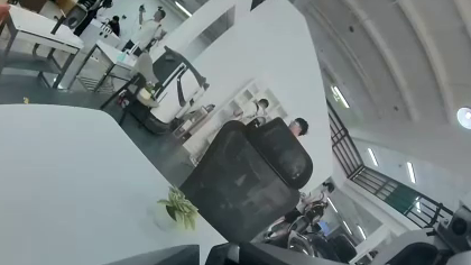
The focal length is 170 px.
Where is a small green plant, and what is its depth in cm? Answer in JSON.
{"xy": [178, 207], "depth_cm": 31.6}
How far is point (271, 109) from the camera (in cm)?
319.6
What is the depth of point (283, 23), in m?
2.823
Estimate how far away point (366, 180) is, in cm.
457.9
